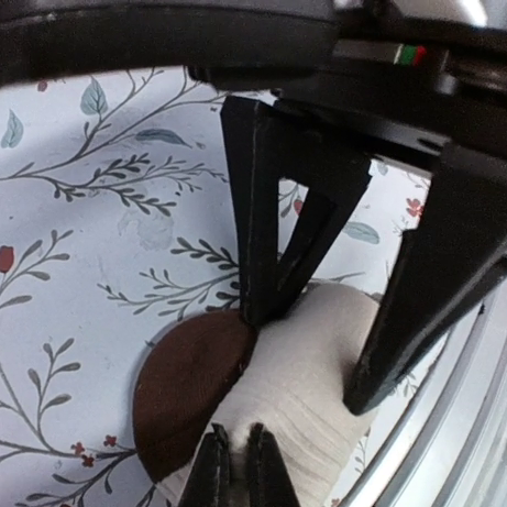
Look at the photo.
Operator: What's the remaining forward stroke to the point @ 506,429? I need it in cm. Roughly is fine.
Robot: 4
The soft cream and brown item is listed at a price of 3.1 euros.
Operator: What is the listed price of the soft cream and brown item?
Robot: The listed price is 3.1 euros.
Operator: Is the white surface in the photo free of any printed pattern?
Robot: No, it is patterned.
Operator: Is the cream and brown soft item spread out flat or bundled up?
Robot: Bundled up.
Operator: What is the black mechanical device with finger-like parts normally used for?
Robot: Grasping and holding objects.
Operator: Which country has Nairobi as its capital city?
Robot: Nairobi is the capital city of Kenya.
Operator: sideways and vertical correction to aim the gripper at the point @ 506,429? I need it in cm. Roughly is fine. Positive means right and down.
Robot: (15, 7)
